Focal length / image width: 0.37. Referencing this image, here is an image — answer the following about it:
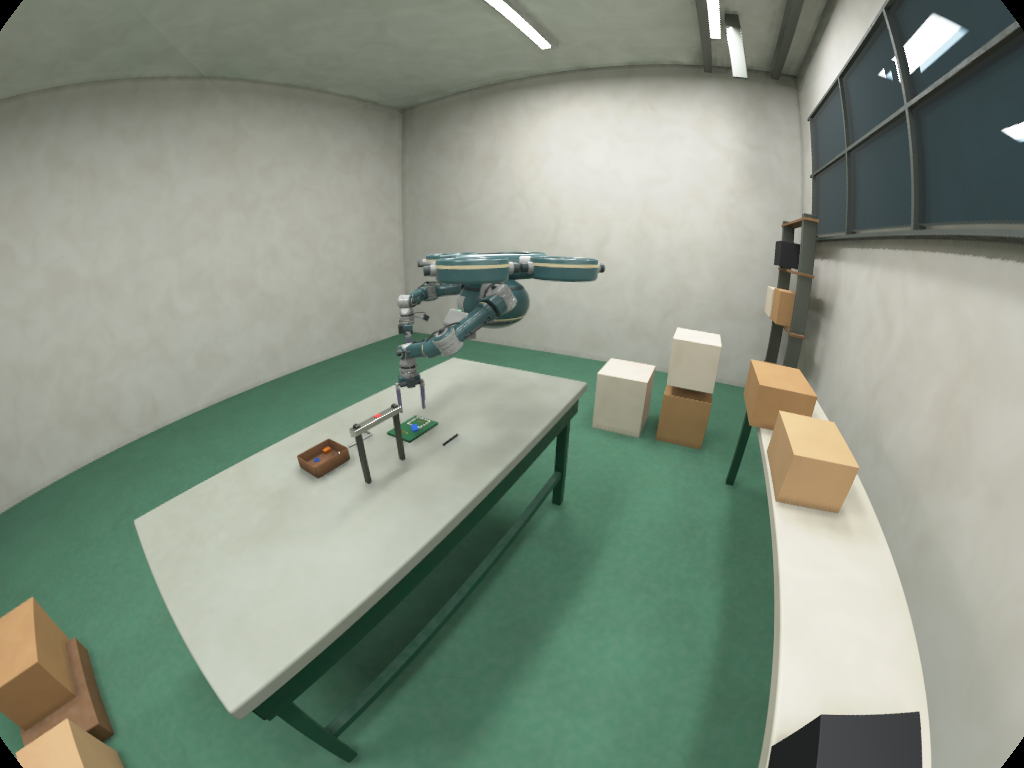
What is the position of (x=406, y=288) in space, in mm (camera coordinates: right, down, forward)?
(-1803, -1632, 6097)

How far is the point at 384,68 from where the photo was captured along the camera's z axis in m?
3.316

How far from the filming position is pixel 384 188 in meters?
5.155

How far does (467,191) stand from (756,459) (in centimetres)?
493.0

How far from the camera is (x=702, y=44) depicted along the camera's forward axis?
2.245 m

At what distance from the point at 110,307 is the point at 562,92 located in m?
5.797

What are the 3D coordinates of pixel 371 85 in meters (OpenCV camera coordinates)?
(-1.937, -4.115, 3.761)

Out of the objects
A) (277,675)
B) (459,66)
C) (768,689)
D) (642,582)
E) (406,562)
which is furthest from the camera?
(459,66)

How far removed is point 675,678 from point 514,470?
1146 mm

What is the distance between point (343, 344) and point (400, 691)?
4.949m

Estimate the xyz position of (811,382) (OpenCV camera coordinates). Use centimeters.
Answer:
(264.3, -1.3, 257.4)

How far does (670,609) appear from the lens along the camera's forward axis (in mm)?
1452

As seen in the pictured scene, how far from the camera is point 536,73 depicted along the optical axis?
376.9cm

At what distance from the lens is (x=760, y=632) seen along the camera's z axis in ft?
3.988

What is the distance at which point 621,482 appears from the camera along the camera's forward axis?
7.996ft

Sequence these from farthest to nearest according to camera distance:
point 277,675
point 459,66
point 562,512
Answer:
point 459,66
point 562,512
point 277,675

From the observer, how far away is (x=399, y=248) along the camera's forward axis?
578.4 centimetres

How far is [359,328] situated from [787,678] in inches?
234.30

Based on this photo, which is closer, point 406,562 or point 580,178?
point 406,562

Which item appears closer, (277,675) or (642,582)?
(277,675)

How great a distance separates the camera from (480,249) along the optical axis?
5.173 meters

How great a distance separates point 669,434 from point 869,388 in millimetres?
1651

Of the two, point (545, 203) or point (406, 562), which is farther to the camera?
point (545, 203)
